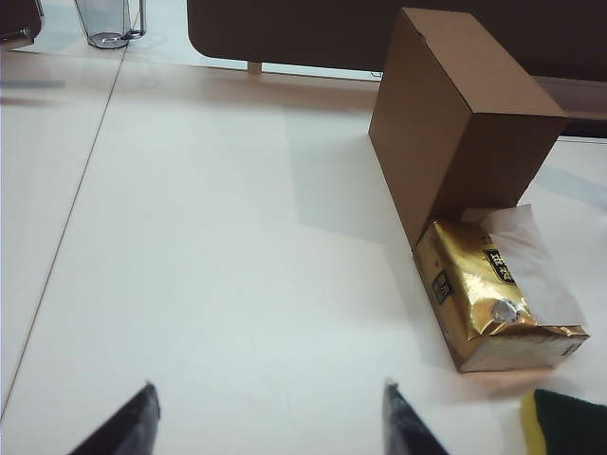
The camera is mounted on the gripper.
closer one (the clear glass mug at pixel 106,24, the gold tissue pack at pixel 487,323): the gold tissue pack
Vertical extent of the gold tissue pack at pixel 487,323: 0.066 m
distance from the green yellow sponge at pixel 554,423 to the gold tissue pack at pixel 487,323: 0.085 m
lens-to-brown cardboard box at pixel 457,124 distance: 0.378 m
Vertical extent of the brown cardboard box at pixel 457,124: 0.177 m
